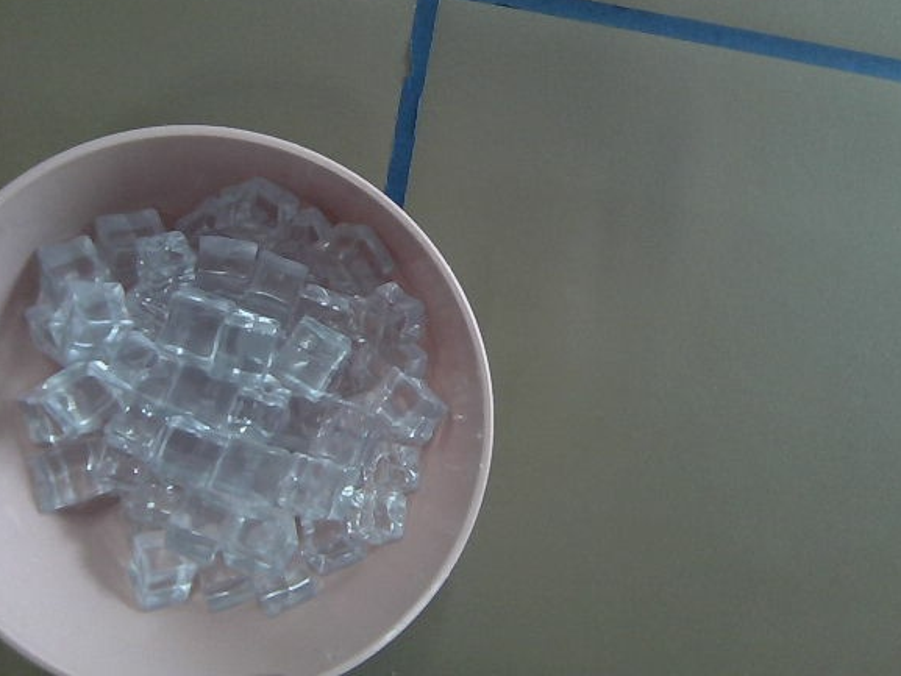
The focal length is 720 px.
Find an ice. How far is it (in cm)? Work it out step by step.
Position in the image: (163, 575)
Opposite edges: (152, 530), (171, 604)
Size in the image = sqrt((171 - 152)^2 + (604 - 530)^2) = 76 px
Physical size: about 3.1 cm
Distance from the camera = focal length * physical size / size in the image = 720 * 3.1 / 76 = 29.4 cm
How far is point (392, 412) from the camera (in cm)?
30.0
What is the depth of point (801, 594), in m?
0.358
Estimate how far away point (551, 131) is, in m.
0.341
